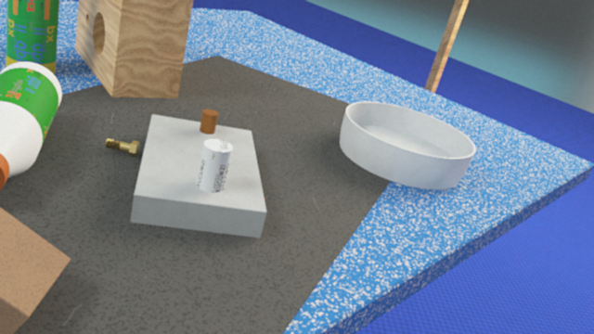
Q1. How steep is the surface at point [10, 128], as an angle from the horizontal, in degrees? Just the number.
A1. 36

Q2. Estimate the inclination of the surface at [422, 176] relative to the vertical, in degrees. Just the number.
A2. 7

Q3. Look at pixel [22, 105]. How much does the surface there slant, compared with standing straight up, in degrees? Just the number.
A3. 64

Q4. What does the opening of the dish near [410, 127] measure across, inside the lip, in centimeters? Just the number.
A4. 14.4

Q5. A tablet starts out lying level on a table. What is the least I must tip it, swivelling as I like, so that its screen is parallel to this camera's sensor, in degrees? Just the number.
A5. 66

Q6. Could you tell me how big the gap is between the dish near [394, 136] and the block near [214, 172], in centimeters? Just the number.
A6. 11.3

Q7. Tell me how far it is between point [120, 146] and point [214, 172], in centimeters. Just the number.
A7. 11.7

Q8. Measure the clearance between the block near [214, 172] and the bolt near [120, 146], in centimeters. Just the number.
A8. 0.5

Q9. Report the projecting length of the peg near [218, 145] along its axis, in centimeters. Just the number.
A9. 3.4

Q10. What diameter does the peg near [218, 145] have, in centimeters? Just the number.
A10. 2.1

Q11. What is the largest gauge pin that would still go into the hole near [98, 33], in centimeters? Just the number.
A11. 4.7

